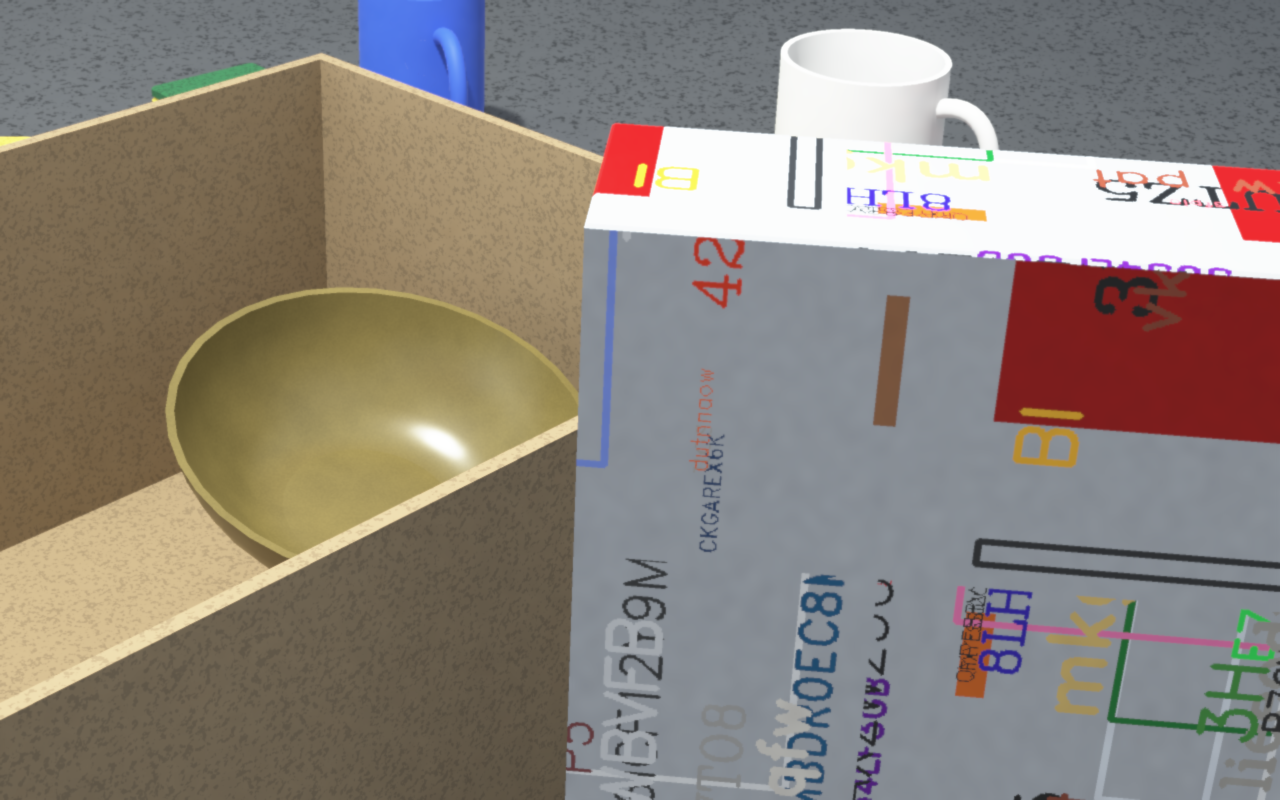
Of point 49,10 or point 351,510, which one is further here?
point 49,10

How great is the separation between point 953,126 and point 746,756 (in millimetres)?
907

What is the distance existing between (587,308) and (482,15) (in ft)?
2.601

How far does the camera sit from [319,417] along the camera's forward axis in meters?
0.806

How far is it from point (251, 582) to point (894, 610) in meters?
0.172

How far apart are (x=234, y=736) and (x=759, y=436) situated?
0.184 m

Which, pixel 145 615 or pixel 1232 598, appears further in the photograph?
pixel 145 615

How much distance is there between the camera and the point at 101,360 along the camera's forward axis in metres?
0.854

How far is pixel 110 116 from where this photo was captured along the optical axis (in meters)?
0.819

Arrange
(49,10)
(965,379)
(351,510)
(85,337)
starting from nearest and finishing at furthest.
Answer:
(965,379) < (351,510) < (85,337) < (49,10)

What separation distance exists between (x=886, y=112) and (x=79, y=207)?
455mm

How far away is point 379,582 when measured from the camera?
0.569m

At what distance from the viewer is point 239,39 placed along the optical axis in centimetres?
142.3

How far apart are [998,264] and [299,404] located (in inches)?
17.07

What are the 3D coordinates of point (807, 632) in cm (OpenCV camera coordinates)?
(3.7, 5.2, 46.5)

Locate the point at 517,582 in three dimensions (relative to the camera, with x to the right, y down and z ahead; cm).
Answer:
(-3.6, 5.4, 61.8)

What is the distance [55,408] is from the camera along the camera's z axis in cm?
84.4

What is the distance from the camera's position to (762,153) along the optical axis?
1.517 ft

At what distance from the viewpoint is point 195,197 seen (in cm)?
86.2

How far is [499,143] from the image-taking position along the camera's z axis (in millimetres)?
832

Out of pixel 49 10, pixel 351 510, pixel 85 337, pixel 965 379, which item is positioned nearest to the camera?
pixel 965 379

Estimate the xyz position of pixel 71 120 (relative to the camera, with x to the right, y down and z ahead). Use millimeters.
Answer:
(-346, -170, 1278)

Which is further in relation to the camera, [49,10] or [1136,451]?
[49,10]
